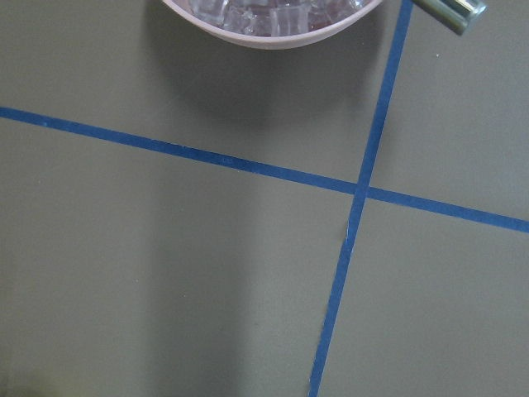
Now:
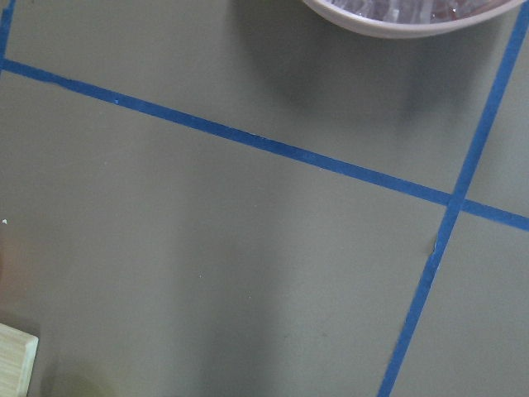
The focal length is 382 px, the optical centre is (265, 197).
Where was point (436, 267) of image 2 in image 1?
[350, 251]
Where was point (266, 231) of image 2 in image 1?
[195, 232]
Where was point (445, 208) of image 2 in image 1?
[352, 196]
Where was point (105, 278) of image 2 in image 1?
[48, 291]
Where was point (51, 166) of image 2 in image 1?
out of view
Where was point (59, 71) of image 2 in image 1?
out of view
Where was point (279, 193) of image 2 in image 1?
[203, 196]
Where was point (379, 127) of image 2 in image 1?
[287, 129]
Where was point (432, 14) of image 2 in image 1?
[311, 26]
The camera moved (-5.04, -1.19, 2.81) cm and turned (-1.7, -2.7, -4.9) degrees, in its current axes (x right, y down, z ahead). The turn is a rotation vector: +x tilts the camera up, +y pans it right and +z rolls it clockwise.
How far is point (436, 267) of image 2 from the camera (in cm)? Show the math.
Match in image 1: (350, 251)
Lens distortion: small
With the camera's turn undone = (350, 251) rotated by (1.7, 2.7, 4.9) degrees = (364, 248)
Shift in x = 364 - 436 = -72 px
Pixels from centre = 364 - 265 = 99 px
Depth = (focal length * move right - pixels from centre * move ahead) / shift = (382 * (-5.04) - 99 * 2.81) / (-72) = (-1925.28 - 278.19) / (-72) = -2203.47 / (-72) = 30.6 cm
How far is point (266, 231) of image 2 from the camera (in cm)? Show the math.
Match in image 1: (195, 232)
Lens distortion: small
With the camera's turn undone = (195, 232) rotated by (1.7, 2.7, 4.9) degrees = (211, 215)
Shift in x = 211 - 266 = -55 px
Pixels from centre = 211 - 265 = -54 px
Depth = (focal length * move right - pixels from centre * move ahead) / shift = (382 * (-5.04) - (-54) * 2.81) / (-55) = (-1925.28 - (-151.74)) / (-55) = -1773.54 / (-55) = 32.2 cm
